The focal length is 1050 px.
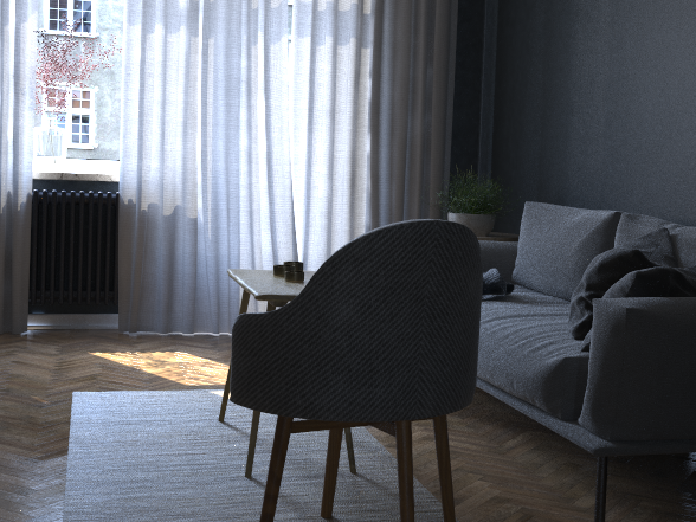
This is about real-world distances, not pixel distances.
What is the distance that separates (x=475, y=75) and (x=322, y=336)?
407cm

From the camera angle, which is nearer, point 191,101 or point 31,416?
point 31,416

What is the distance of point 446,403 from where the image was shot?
2438 millimetres

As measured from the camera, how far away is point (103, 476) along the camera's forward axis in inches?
121

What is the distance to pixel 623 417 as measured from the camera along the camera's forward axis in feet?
9.04

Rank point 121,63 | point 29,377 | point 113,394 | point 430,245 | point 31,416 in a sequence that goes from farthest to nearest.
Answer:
point 121,63
point 29,377
point 113,394
point 31,416
point 430,245

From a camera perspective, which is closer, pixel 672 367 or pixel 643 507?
pixel 672 367

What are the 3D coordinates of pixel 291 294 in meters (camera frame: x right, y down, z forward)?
(-0.16, 0.10, 3.05)

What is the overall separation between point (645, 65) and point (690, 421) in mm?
2007

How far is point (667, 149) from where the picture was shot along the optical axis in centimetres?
414

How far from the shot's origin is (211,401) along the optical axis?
406 cm

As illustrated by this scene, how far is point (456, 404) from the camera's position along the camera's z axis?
2.47 meters

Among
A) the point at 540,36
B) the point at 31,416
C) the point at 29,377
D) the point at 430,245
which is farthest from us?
the point at 540,36

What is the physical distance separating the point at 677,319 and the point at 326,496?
1.03 m

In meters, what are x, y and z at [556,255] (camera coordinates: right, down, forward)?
(0.84, -0.02, 4.21)

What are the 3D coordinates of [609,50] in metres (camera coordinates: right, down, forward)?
(1.16, -0.94, 4.62)

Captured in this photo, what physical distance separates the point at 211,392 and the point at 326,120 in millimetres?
2055

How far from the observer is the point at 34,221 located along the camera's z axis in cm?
547

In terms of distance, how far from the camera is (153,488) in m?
2.98

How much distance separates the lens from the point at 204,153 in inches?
219

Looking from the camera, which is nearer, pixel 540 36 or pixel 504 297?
pixel 504 297

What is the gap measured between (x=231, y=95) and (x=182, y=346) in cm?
135

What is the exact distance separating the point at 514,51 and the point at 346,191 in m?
1.20
